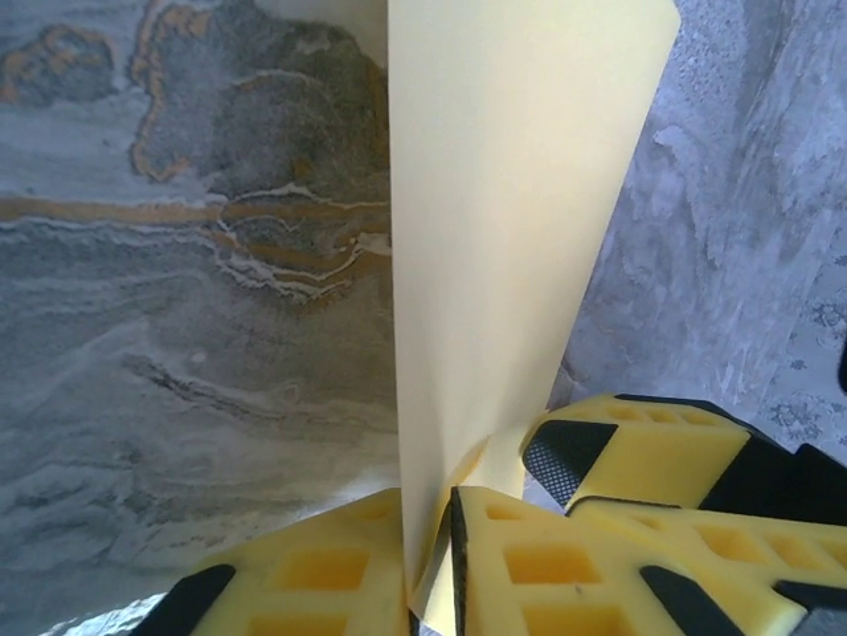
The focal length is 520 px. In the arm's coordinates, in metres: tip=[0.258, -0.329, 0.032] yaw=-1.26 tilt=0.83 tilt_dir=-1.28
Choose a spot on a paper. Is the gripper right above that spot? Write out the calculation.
Paper: at (522, 98)
Going straight down, the gripper lands at: (373, 468)
Gap right in the picture: about 0.033 m
Gap up in the picture: about 0.067 m
Picture right, in the arm's axes = (cos(yaw), sin(yaw)) = (cos(-1.26), sin(-1.26)) = (0.306, -0.952)
Picture up, in the arm's axes = (-sin(yaw), cos(yaw)) = (0.952, 0.306)
Move = gap right * picture right + gap up * picture up = 0.033 * (0.306, -0.952) + 0.067 * (0.952, 0.306) = (0.074, -0.011) m
New position = tip + move = (0.258, -0.329) + (0.074, -0.011) = (0.332, -0.340) m
Distance to move = sqrt(0.074^2 + (-0.011)^2) = 0.075 m
Lined up (within 0.02 m)? 0.075 >= 0.02, so no
